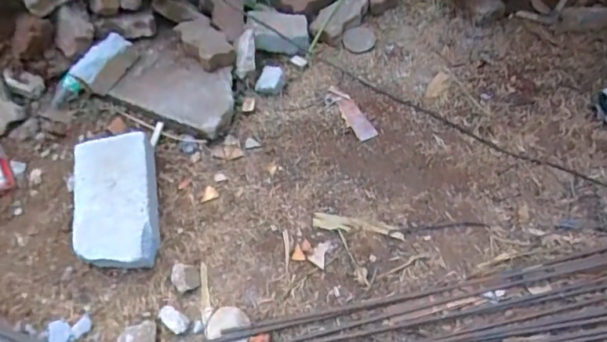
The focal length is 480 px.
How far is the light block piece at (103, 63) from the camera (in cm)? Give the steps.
Edge pixels: (126, 39), (84, 87)
Physical size ≈ 20.6 cm
Size in pixels = √((126 - 84)² + (87 - 39)²) = 64 px
Distance = focal length × physical size / size in pixels = 480 × 20.6 / 64 = 154.5 cm
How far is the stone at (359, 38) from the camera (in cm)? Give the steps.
Edge pixels: (342, 39), (376, 39)
Physical size ≈ 11.8 cm
Size in pixels = 376 - 342 = 34 px
Distance = focal length × physical size / size in pixels = 480 × 11.8 / 34 = 166.6 cm
